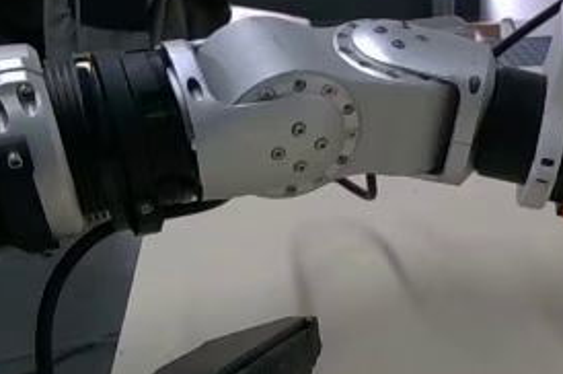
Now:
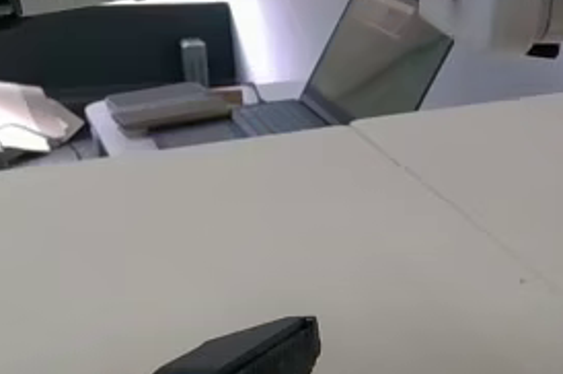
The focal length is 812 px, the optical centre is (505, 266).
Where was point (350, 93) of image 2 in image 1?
out of view
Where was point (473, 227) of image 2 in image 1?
out of view
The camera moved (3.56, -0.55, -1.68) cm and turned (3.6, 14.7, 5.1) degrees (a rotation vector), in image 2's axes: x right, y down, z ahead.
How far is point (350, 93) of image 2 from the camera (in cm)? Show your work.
Match in image 1: out of view, so can't triangulate
Estimated depth ≈ 109.2 cm
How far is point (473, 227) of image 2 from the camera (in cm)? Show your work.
Match in image 1: out of view, so can't triangulate
Estimated depth ≈ 55.1 cm
